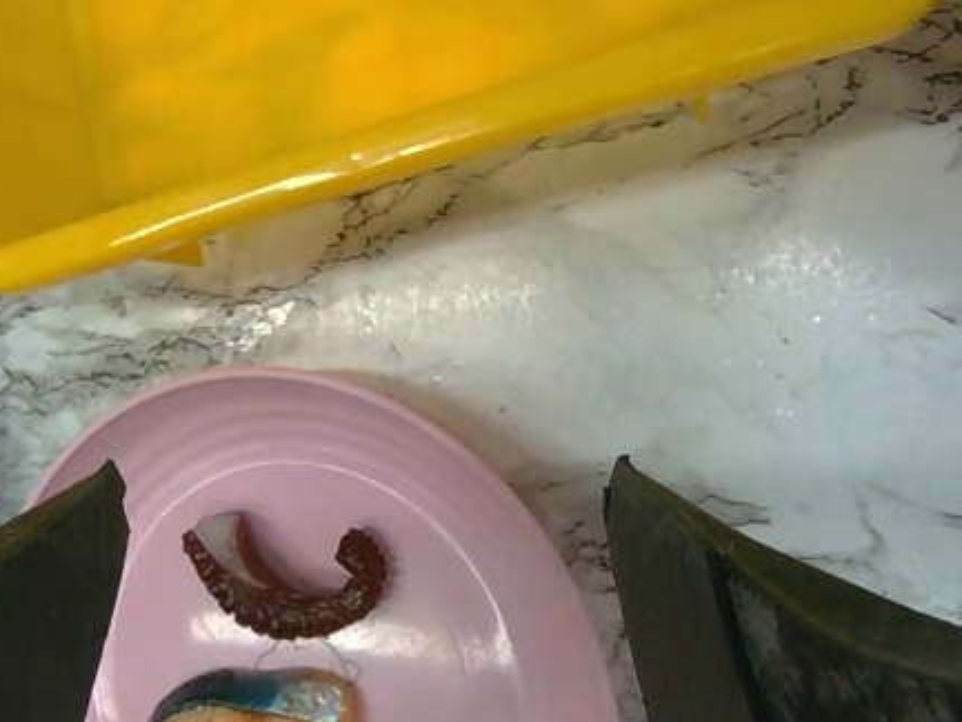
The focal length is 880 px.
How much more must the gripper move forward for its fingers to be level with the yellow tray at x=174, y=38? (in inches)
7.2 inches
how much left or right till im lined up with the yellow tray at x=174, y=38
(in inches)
2.5 inches left
